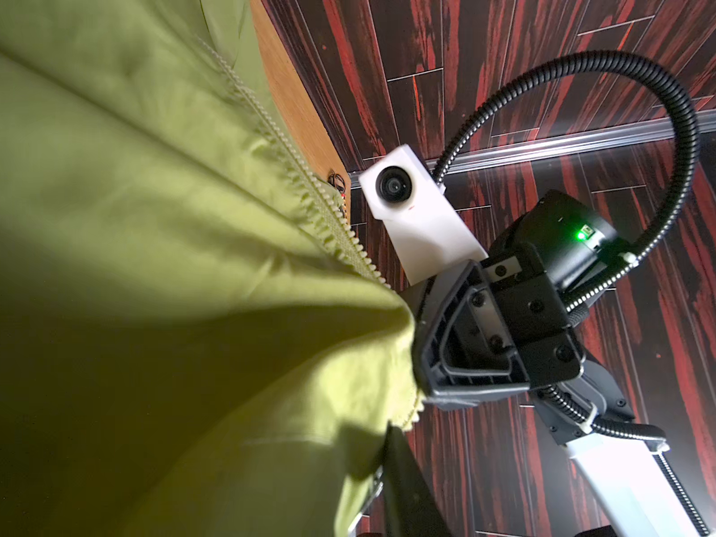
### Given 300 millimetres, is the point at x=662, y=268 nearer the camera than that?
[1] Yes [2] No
[2]

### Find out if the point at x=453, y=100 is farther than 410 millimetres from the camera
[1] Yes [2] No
[1]

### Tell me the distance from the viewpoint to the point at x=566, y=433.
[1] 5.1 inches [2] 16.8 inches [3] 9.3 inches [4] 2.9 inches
[3]

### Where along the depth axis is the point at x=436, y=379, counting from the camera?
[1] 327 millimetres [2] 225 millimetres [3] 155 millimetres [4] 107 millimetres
[4]

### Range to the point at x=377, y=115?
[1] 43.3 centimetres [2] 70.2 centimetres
[2]

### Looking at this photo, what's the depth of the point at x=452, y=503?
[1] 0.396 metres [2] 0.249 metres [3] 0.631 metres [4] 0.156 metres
[3]

